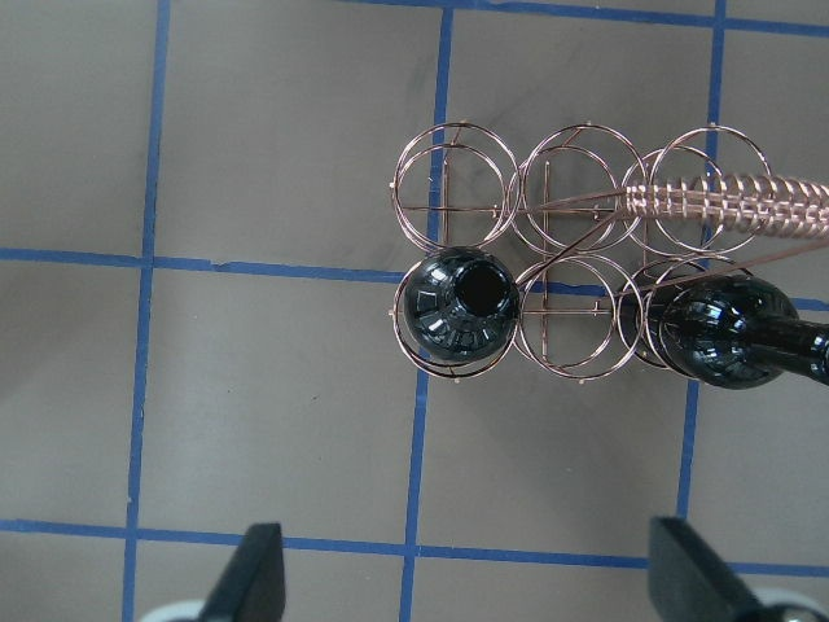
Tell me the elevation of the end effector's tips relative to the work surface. Approx. 36.2 centimetres.
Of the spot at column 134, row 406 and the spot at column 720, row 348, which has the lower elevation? The spot at column 134, row 406.
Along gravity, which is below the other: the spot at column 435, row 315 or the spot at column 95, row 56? The spot at column 95, row 56.
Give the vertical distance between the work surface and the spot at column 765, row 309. Approx. 17.9 centimetres.
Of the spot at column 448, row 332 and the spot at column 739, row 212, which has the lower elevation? The spot at column 448, row 332.
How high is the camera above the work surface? Approx. 52.0 centimetres.
